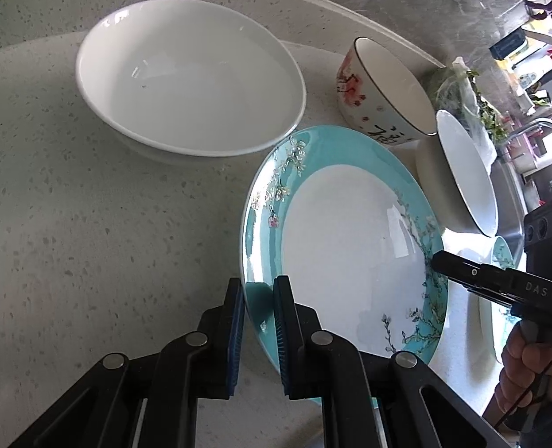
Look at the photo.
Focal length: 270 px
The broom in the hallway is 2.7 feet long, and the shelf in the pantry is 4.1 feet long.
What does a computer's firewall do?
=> Filters network traffic
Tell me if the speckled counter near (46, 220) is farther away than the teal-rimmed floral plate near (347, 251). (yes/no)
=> no
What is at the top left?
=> It is a white bowl.
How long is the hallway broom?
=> 2.7 feet
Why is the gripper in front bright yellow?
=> The gripper in front is black, not yellow.
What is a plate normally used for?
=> Serving food
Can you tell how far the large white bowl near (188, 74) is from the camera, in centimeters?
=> 16.7
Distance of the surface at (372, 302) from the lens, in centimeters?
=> 18.0
